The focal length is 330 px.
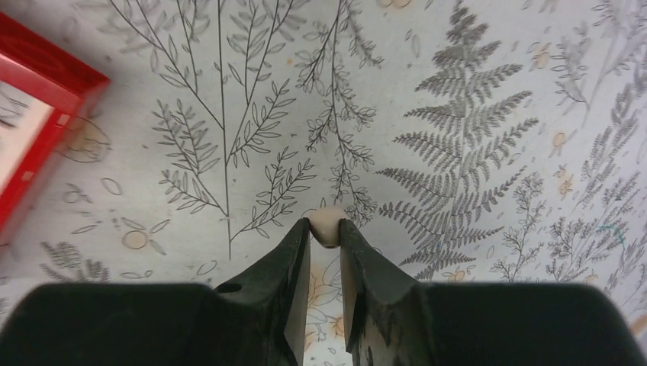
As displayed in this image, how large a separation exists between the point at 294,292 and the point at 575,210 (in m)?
0.25

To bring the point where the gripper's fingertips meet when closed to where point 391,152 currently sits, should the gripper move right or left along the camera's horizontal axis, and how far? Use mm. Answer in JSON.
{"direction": "right", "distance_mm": 32}

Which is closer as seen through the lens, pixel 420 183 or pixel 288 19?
pixel 288 19

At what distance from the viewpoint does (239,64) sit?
12.3cm

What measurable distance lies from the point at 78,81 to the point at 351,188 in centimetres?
11.3

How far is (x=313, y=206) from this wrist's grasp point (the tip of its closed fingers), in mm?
16

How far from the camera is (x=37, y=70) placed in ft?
0.26

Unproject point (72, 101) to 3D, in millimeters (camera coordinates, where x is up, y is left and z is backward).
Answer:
(22, 65, -84)

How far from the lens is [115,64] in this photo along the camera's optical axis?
110 mm

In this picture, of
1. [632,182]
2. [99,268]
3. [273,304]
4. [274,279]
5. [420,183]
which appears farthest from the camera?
[632,182]

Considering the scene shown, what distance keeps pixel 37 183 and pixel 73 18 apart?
58mm

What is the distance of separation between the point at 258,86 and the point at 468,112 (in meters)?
0.11

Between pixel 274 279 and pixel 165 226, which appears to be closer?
pixel 274 279

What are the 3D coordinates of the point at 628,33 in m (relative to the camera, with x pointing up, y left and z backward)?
(0.085, -0.167, -0.182)

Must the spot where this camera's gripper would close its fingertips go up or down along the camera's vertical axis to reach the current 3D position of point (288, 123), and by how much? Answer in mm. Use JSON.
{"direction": "up", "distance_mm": 45}

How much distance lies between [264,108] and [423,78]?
2.92 inches

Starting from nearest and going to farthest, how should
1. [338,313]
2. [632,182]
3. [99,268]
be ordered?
[99,268] < [338,313] < [632,182]

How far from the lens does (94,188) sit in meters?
0.12

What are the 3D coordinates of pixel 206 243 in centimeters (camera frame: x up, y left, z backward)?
(-2.6, 5.5, -15.0)

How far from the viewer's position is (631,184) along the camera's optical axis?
248 mm

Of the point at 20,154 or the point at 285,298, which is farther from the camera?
the point at 20,154

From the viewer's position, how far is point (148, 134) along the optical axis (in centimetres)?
12.3

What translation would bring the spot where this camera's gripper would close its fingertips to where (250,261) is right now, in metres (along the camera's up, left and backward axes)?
(-0.019, 0.037, -0.013)

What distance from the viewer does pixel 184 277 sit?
0.15 meters

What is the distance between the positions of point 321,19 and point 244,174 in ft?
0.23

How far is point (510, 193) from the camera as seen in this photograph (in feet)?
0.68

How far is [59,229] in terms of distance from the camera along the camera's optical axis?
0.415 ft
